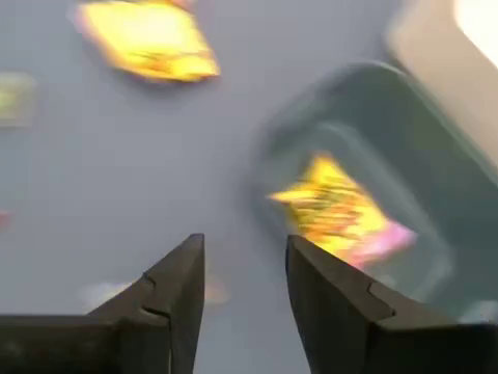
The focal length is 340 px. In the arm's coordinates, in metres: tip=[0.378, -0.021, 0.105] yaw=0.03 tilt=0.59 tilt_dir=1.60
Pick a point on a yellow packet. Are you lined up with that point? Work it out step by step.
Yellow packet: pixel (144, 32)
Going straight down, the gripper lands at: (233, 257)
Error right in the image ≈ -0.059 m
Error up in the image ≈ 0.141 m
Image right, in the arm's axes = (cos(yaw), sin(yaw)) = (cos(0.03), sin(0.03)) = (1.000, 0.030)
Image up, in the arm's axes = (-sin(yaw), cos(yaw)) = (-0.030, 1.000)
Move = error right · image right + error up · image up = -0.059 · (1.000, 0.030) + 0.141 · (-0.030, 1.000) = (-0.063, 0.139) m
Target = tip + move = (0.378, -0.021) + (-0.063, 0.139) = (0.315, 0.118) m
Length of the move = √((-0.063)² + 0.139²) = 0.153 m
Lined up (within 0.02 m)? 0.153 ≥ 0.02, so no
